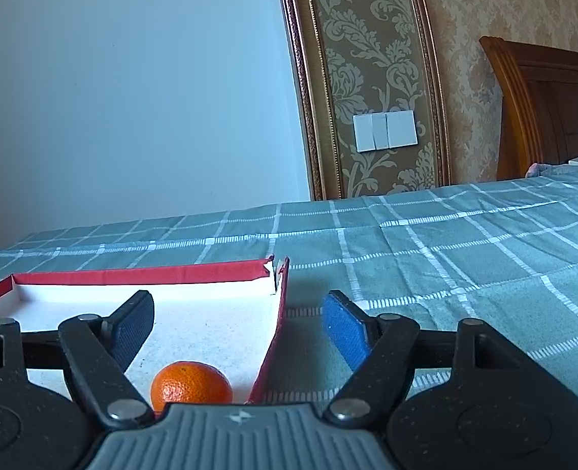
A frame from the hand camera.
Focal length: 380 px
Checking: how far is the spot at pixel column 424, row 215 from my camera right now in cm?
about 52.8 centimeters
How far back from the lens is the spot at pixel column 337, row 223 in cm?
about 54.9 centimeters
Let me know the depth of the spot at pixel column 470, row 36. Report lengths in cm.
about 95.8 centimeters
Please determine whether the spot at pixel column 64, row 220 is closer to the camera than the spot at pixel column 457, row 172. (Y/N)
Y
